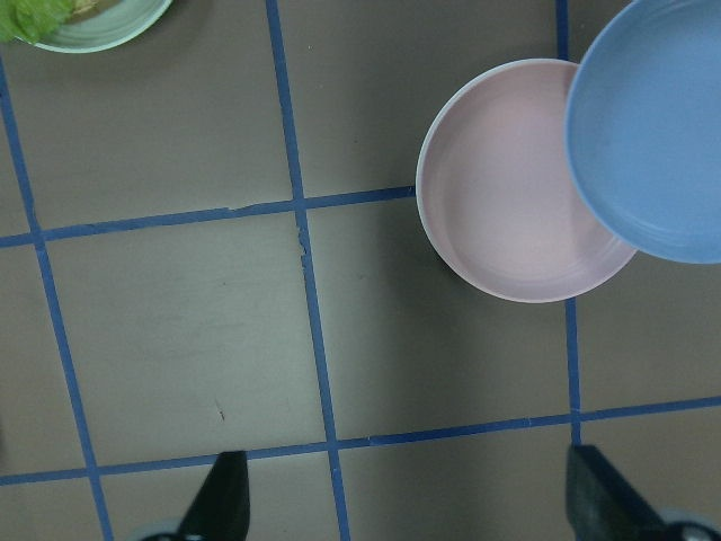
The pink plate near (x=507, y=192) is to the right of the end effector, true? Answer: yes
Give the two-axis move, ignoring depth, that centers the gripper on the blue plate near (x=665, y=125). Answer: You'd go 22.6 centimeters right and 14.5 centimeters up.
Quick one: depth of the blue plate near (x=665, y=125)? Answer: The blue plate near (x=665, y=125) sits about 41.6 centimeters away.
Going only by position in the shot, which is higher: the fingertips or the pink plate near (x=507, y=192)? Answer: In the shot, the pink plate near (x=507, y=192) appears higher than the fingertips.
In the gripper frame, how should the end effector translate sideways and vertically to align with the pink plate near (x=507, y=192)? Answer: To center the pink plate near (x=507, y=192) on the tool axis, the gripper moves 11.4 centimeters right and 9.4 centimeters up.
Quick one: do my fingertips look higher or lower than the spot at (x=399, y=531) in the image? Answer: In the image, the fingertips appear higher than the spot at (x=399, y=531).
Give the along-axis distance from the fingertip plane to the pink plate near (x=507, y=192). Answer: Still 32.2 centimeters.
